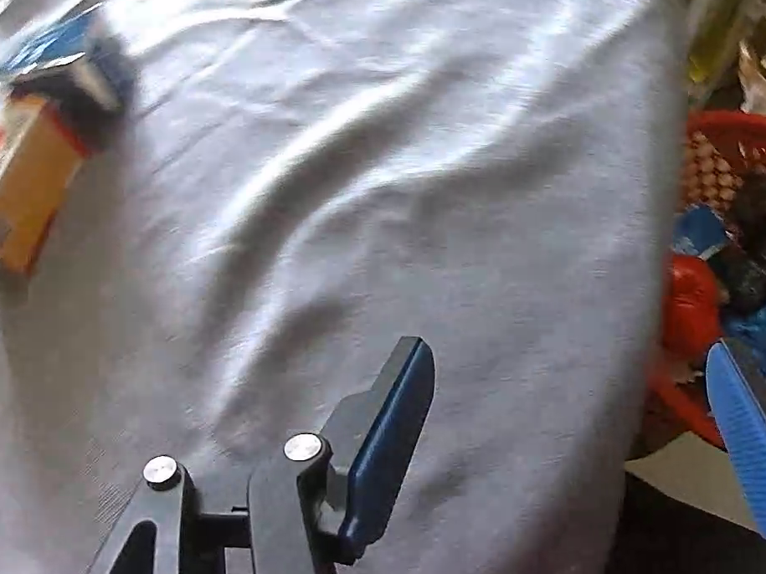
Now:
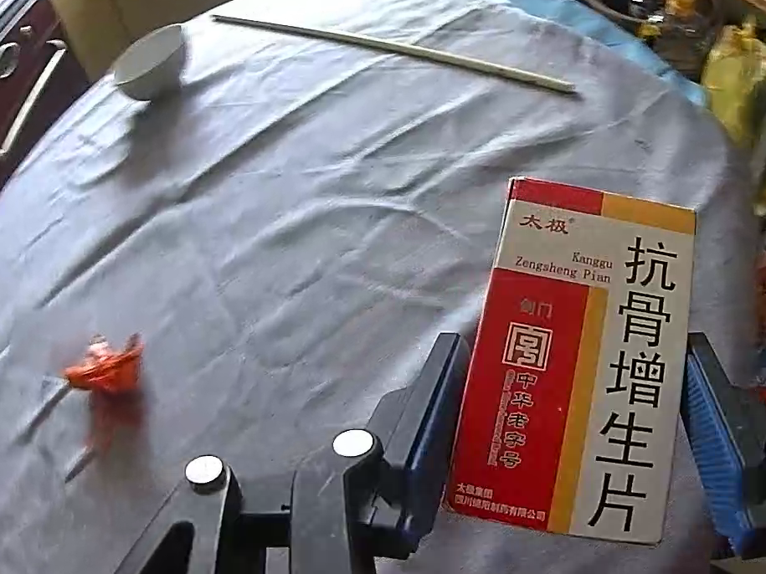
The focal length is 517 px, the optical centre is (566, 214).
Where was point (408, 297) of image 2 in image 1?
[263, 112]
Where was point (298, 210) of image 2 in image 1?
[162, 30]
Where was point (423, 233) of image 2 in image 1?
[290, 43]
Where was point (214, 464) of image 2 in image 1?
on the gripper
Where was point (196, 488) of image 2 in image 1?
on the gripper
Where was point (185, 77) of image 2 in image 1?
out of view
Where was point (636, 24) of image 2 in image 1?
out of view
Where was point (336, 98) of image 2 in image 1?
out of view
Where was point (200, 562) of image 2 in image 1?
on the gripper
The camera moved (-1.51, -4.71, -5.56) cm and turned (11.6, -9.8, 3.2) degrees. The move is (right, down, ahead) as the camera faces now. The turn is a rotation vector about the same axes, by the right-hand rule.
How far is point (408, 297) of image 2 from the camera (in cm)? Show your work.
Match in image 1: (263, 112)
Lens distortion: too large to triangulate
Depth ~ 30.7 cm
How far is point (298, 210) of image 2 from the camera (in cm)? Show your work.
Match in image 1: (162, 30)
Lens distortion: too large to triangulate
Depth ~ 35.1 cm
